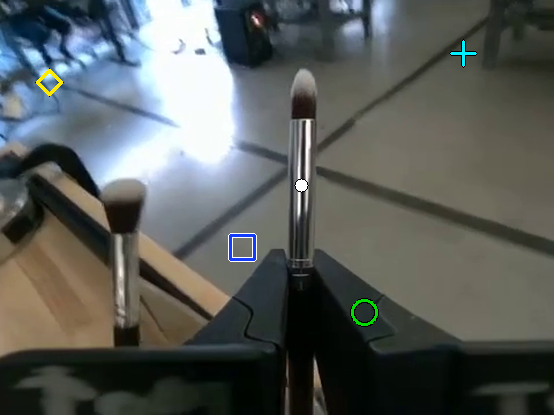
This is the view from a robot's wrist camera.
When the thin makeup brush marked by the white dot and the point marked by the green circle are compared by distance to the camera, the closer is the point marked by the green circle.
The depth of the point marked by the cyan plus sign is 2.6 metres.
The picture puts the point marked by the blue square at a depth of 1.5 metres.
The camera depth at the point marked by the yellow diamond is 3.9 metres.
